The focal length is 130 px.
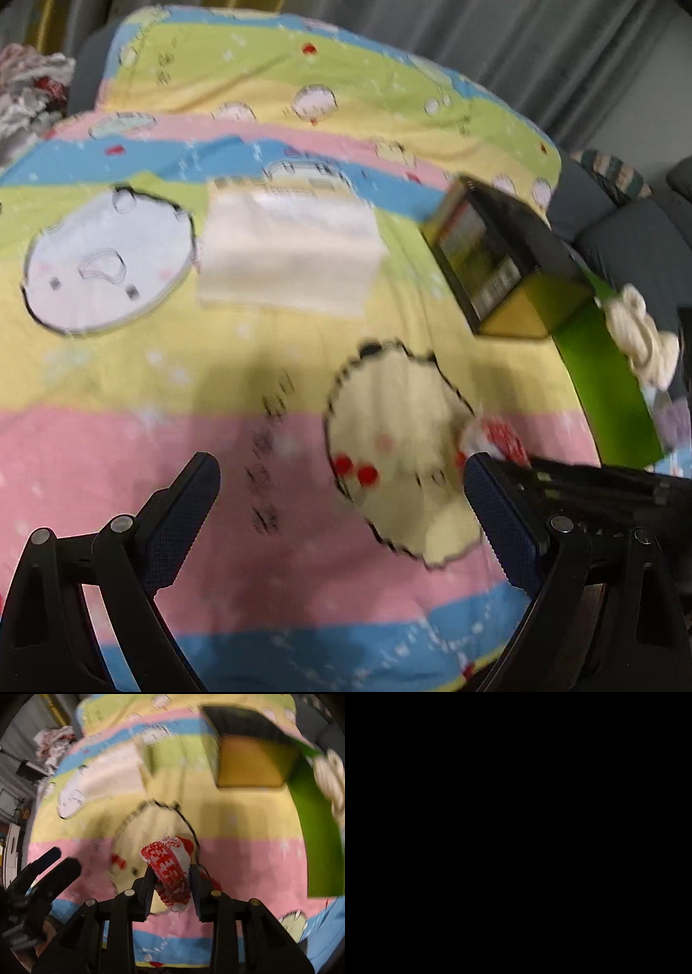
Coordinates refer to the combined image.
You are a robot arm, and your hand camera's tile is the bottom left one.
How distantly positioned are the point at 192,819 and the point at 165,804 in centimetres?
4.3

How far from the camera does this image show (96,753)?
0.278 m

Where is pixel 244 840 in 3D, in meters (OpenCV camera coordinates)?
(0.086, 0.007, 0.144)

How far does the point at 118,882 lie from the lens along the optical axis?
14.8 cm

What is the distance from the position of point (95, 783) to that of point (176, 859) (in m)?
0.178

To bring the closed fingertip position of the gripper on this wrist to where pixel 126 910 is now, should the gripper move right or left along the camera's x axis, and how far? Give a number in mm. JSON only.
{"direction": "left", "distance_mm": 27}

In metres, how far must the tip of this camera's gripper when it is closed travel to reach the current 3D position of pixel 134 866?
0.055

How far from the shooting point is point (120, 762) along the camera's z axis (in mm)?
161

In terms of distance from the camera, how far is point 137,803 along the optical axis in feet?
0.623

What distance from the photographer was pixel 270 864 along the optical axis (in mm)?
126

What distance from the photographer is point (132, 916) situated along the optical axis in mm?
66

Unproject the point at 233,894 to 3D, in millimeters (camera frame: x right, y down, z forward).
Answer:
(66, 66, 125)

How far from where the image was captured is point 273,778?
136 mm

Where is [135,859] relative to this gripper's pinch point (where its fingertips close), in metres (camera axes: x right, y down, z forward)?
(-0.048, -0.005, 0.030)

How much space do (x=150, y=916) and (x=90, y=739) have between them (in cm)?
60.0

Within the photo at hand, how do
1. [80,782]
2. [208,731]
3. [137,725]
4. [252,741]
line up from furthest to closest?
[137,725]
[80,782]
[208,731]
[252,741]

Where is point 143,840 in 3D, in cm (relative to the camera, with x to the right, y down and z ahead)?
(-3.7, 0.8, 16.6)

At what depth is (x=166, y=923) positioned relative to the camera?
0.411ft

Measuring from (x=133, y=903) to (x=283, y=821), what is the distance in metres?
0.202

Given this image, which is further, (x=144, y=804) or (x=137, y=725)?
(x=137, y=725)

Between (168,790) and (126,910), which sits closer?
(126,910)

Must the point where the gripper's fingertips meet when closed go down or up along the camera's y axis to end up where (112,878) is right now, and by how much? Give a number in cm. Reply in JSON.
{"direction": "down", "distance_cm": 2.0}

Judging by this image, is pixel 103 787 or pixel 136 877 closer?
pixel 136 877

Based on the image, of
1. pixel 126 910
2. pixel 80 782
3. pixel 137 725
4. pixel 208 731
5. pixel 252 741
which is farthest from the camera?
pixel 137 725

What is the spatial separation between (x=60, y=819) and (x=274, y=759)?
410 millimetres

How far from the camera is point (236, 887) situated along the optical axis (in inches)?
4.98

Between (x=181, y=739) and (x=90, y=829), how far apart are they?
0.837 feet
